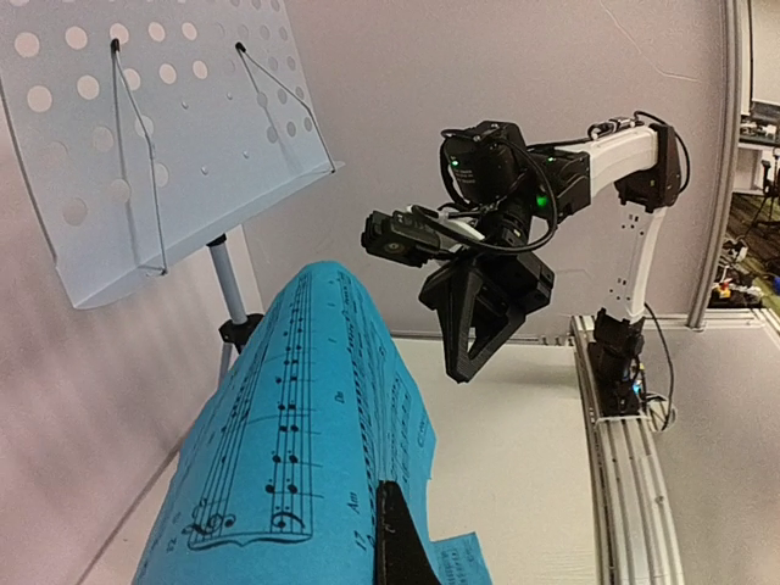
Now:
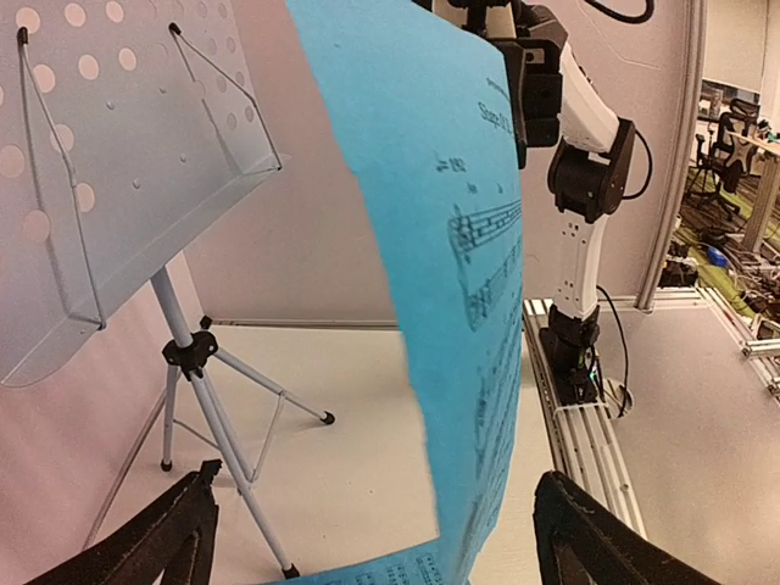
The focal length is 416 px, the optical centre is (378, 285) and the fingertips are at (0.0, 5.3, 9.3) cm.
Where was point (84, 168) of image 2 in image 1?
[161, 152]
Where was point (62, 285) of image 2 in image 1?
[136, 241]
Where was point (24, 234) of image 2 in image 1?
[108, 195]
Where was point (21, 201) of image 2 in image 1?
[108, 170]
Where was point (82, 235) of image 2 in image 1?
[156, 203]
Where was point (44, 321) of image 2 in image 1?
[118, 265]
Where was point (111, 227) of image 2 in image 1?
[181, 202]
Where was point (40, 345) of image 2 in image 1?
[113, 283]
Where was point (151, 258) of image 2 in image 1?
[213, 231]
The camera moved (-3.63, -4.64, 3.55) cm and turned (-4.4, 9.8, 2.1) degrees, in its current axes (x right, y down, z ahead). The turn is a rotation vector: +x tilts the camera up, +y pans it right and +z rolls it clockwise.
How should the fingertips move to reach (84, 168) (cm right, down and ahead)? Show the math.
Match in image 1: (161, 152)
Lens distortion: large, but it has little effect on this depth
Without the rotation = (161, 152) rotated by (4.4, -9.8, -2.1) degrees = (46, 108)
Disparity in y = 108 − 168 = -60 px
Pixels from centre = 108 − 285 = -177 px
Depth = (focal length × move down − pixels from centre × move ahead) / disparity = (416 × (-4.64) − (-177) × 3.55) / (-60) = (-1930.24 − (-628.35)) / (-60) = -1301.89 / (-60) = 21.7 cm
Right of the camera ≈ -19.2 cm
Down from the camera ≈ -7.6 cm
From the fingertips = (right, down, depth) − fingertips = (-19.2, -7.6, 21.7) − (0.0, 5.3, 9.3) = (-19.2, -12.9, 12.4) cm
Would the fingertips close on that exact spot? no
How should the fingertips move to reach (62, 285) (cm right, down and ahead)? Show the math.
Match in image 1: (136, 241)
Lens distortion: too large to triangulate
Estimated depth ≈ 20.6 cm
Right of the camera ≈ -19.6 cm
Down from the camera ≈ 0.0 cm
From the fingertips = (right, down, depth) − fingertips = (-19.6, 0.0, 20.6) − (0.0, 5.3, 9.3) = (-19.6, -5.3, 11.3) cm
Would the fingertips close on that exact spot? no
